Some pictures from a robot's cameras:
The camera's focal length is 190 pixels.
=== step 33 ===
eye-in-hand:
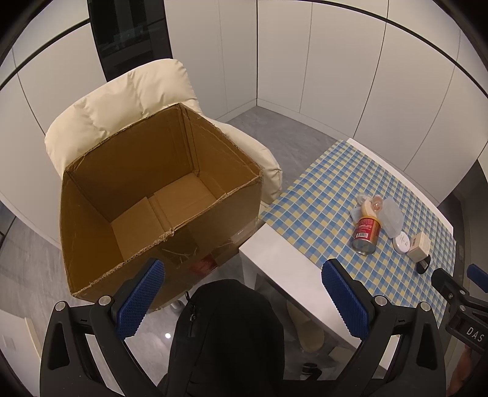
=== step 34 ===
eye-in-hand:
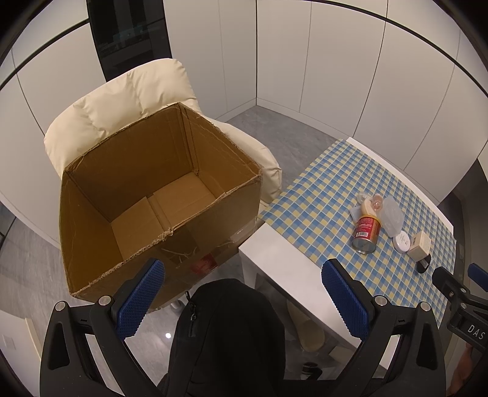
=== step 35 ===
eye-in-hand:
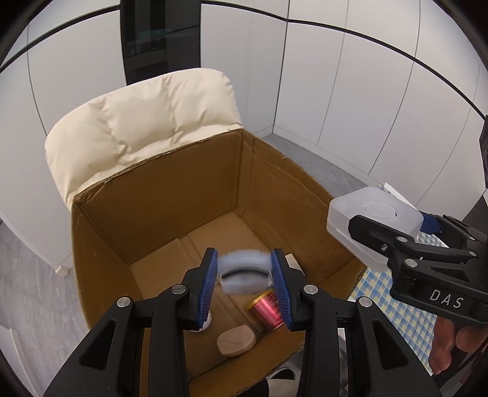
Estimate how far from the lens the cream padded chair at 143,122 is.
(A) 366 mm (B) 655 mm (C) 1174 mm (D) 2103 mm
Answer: A
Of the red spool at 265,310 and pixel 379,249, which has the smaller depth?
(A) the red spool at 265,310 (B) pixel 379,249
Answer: B
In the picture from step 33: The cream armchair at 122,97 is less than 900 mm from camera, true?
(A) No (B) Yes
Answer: B
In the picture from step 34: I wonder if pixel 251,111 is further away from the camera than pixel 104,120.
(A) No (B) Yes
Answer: B
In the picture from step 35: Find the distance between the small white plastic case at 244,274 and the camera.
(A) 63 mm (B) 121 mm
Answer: B
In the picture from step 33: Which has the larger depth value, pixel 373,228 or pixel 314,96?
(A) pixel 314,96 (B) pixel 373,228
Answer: A
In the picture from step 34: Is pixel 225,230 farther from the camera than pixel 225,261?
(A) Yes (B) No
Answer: B
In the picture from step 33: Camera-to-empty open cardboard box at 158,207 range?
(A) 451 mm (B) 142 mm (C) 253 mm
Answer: A
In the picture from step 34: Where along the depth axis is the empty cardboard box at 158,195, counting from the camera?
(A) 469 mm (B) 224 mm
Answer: A
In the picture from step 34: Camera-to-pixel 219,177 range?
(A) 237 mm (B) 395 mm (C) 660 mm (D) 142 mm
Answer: B
